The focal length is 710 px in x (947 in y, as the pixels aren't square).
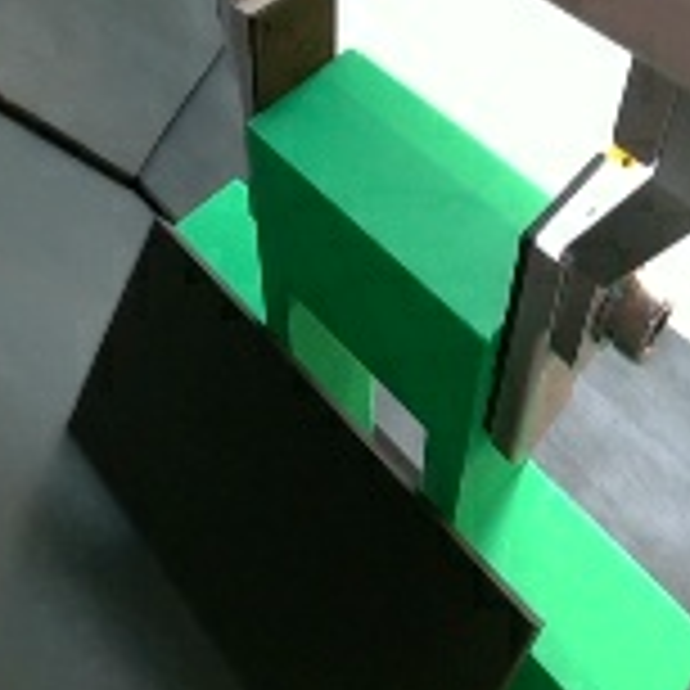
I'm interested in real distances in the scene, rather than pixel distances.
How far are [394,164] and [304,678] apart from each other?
80 mm

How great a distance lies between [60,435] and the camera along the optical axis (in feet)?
0.596

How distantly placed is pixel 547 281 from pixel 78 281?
227 millimetres

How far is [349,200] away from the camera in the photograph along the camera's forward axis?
135 millimetres

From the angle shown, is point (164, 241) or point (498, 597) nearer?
point (498, 597)

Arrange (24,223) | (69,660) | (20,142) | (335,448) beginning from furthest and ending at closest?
(20,142)
(24,223)
(335,448)
(69,660)

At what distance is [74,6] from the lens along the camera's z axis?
48.1 centimetres

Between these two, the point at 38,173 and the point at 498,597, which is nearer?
the point at 498,597

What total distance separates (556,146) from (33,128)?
421mm

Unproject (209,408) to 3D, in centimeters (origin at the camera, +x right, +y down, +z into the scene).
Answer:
(-3.1, 1.1, 16.4)

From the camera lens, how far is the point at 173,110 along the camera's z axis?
21.94 inches

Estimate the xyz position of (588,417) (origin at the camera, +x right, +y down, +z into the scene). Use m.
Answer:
(0.143, 0.032, 0.412)

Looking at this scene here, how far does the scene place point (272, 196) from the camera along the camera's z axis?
148 mm

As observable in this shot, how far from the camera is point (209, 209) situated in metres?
0.219

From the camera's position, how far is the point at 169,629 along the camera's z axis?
14.7cm

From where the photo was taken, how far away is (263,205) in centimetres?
15.2

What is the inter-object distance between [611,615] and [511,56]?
22.52 inches

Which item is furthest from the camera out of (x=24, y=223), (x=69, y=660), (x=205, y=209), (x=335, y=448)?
(x=24, y=223)

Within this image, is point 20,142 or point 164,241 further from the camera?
point 20,142

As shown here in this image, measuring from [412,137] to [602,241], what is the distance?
0.053 metres

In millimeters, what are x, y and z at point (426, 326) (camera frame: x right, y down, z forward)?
(15, -2, 127)

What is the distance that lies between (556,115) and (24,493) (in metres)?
0.573

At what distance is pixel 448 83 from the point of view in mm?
688
